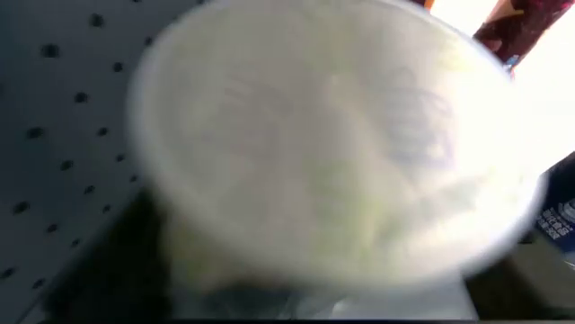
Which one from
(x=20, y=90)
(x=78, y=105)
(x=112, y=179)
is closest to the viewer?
(x=20, y=90)

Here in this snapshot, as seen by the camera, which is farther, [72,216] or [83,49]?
[72,216]

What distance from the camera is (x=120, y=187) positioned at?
18.6 centimetres

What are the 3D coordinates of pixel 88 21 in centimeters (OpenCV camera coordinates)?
(-8.4, -6.3, 12.8)

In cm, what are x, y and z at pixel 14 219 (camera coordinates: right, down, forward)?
(-12.3, 2.3, 13.7)

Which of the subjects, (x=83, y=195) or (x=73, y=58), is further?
(x=83, y=195)

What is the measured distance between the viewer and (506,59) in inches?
13.43

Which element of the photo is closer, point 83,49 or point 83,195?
point 83,49

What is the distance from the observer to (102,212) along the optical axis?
0.595 ft

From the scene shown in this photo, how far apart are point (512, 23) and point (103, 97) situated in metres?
0.403

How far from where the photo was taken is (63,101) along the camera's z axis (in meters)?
0.132

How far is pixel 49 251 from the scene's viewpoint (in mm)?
158

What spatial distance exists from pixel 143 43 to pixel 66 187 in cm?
8.5

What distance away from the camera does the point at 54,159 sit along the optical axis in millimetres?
141

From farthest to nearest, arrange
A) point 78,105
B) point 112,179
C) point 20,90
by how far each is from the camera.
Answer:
point 112,179
point 78,105
point 20,90

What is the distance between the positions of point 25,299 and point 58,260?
22 millimetres

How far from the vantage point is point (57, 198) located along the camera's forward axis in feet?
0.492

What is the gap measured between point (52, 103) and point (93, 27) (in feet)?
0.123

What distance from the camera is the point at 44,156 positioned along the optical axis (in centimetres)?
13.6

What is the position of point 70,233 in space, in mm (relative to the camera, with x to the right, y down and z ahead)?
(-119, 37, 166)

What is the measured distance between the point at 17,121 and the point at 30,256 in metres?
0.072

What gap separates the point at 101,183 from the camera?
0.557 feet
